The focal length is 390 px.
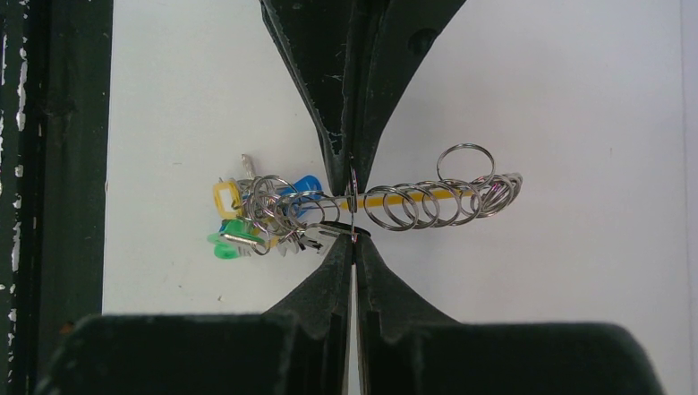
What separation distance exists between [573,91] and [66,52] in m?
0.477

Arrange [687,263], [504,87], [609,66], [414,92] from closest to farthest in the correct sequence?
1. [414,92]
2. [504,87]
3. [609,66]
4. [687,263]

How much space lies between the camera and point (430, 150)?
0.346 metres

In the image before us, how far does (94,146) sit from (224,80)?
93mm

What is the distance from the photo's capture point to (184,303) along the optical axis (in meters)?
0.257

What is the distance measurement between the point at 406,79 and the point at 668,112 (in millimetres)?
598

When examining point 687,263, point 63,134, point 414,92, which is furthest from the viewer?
point 687,263

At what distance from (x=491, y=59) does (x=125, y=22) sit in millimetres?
318

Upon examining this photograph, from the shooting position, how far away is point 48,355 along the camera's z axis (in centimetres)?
23.6

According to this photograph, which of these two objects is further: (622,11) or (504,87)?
(622,11)

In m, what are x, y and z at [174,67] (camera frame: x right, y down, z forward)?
(-0.117, -0.087, 0.260)

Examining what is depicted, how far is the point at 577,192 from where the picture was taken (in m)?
0.431

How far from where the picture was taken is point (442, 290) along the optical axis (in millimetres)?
346

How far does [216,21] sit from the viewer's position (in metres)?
0.273

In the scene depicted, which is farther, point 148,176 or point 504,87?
point 504,87

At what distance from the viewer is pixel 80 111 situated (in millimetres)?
246

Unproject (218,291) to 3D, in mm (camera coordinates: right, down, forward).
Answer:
(-89, 65, 266)

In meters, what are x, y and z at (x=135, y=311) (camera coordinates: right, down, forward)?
(-0.135, 0.072, 0.245)

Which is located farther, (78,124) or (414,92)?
(414,92)

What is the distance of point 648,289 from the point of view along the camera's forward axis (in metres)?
0.483

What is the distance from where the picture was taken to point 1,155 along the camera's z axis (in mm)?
218

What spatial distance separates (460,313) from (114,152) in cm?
30.6

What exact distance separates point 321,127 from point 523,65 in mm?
359
